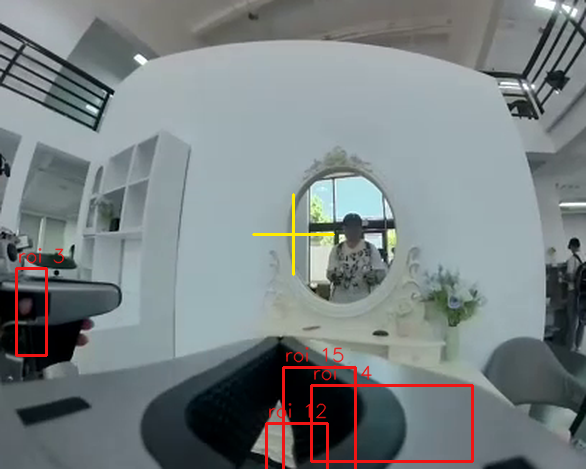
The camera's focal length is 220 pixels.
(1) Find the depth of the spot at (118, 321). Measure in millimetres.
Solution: The distance from the camera to the spot at (118, 321) is 902 mm.
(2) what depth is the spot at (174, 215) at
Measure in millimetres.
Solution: The spot at (174, 215) is at a depth of 1148 mm.
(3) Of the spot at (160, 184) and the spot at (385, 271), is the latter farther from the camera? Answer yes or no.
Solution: No
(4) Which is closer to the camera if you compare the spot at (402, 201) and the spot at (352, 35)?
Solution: Between the spot at (402, 201) and the spot at (352, 35), the one that comes first in depth is the spot at (402, 201).
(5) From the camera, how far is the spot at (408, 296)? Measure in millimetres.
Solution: The picture puts the spot at (408, 296) at a depth of 739 mm.
